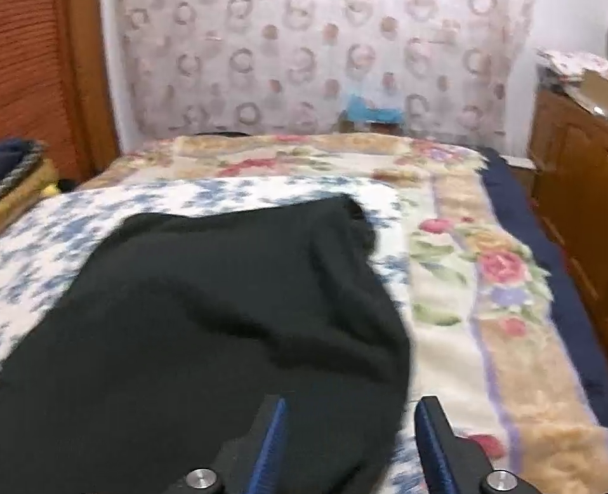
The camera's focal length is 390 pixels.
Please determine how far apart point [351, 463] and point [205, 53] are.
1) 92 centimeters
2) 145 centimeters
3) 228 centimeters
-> 3
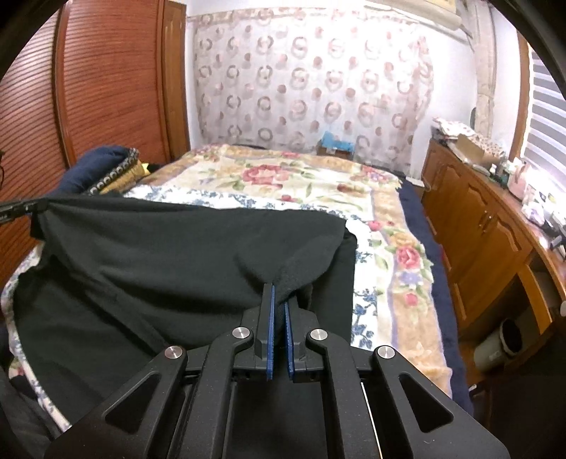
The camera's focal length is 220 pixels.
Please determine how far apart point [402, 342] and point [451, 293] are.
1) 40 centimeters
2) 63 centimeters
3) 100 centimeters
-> 3
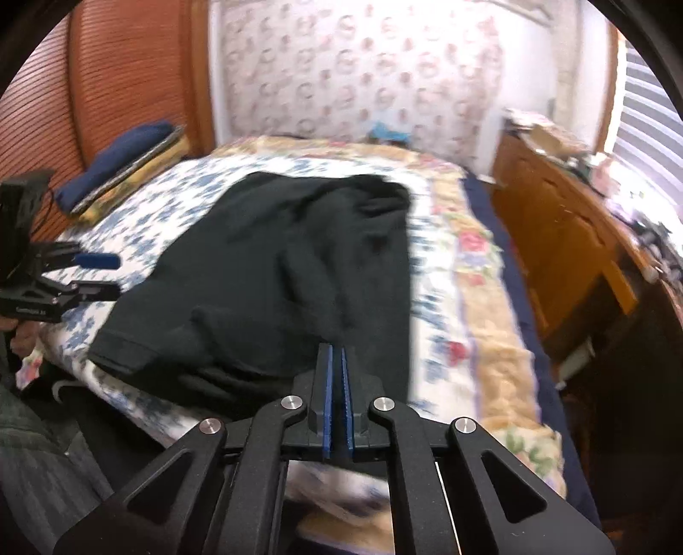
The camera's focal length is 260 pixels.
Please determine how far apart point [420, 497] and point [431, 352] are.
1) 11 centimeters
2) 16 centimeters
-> 2
